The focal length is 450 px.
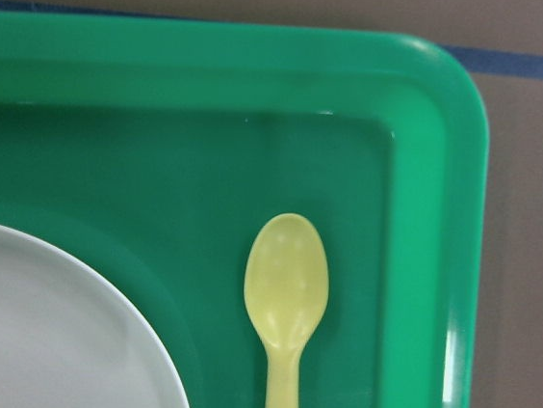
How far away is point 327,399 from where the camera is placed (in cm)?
18.9

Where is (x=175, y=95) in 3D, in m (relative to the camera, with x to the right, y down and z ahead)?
(-0.036, -0.041, 0.167)

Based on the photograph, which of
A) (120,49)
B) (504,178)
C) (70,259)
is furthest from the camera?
(504,178)

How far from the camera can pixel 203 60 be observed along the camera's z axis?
0.146 m

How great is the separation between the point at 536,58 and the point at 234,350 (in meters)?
0.176

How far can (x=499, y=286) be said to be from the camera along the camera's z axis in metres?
0.194

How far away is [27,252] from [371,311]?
13.6 cm

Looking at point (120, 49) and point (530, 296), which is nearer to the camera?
point (120, 49)

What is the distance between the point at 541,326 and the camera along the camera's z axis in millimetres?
197

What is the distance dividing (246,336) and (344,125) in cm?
9.4

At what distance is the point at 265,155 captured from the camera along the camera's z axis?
0.180 metres

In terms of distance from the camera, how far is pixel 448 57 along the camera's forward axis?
0.152m

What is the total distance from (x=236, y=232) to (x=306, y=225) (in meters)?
0.029

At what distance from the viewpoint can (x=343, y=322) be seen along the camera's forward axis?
18.7 cm

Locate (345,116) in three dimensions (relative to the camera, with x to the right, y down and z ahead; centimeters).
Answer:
(3.0, -3.5, 17.9)

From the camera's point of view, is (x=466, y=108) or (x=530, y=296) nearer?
(x=466, y=108)

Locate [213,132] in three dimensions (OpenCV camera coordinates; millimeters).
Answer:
(-23, -28, 177)

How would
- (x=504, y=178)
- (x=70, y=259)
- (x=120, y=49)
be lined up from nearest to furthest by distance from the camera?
(x=120, y=49), (x=70, y=259), (x=504, y=178)

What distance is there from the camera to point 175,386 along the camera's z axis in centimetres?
16.9

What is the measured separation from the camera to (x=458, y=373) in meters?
0.163

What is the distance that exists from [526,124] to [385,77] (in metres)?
0.079

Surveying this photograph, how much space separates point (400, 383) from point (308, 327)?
1.74 inches
